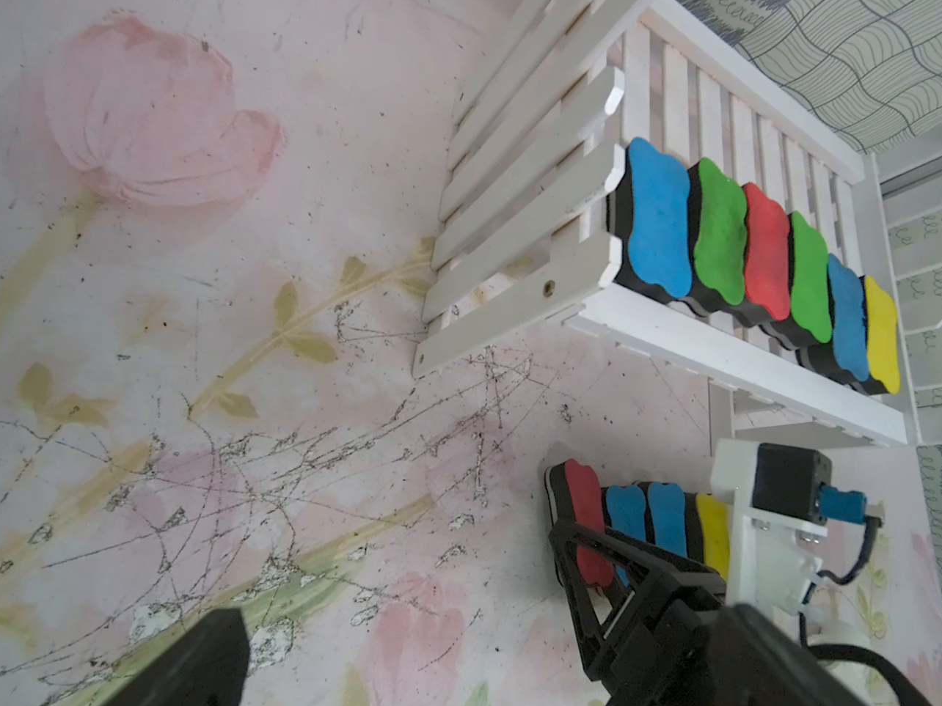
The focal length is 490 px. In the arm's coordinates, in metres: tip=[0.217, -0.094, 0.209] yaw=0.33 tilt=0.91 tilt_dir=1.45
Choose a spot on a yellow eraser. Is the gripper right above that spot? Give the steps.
Yellow eraser: pixel (710, 537)
Where the gripper would land: (298, 569)
Error right in the picture ≈ 0.300 m
Error up in the picture ≈ 0.011 m
Picture right, in the arm's axes = (cos(yaw), sin(yaw)) = (cos(0.33), sin(0.33)) = (0.946, 0.324)
Picture up, in the arm's axes = (-sin(yaw), cos(yaw)) = (-0.324, 0.946)
Move = error right × picture right + error up × picture up = 0.300 × (0.946, 0.324) + 0.011 × (-0.324, 0.946) = (0.280, 0.108) m
Target = tip + move = (0.217, -0.094) + (0.280, 0.108) = (0.497, 0.014) m
Distance to move = √(0.280² + 0.108²) = 0.300 m
Lined up (within 0.02 m)? 0.300 ≥ 0.02, so no
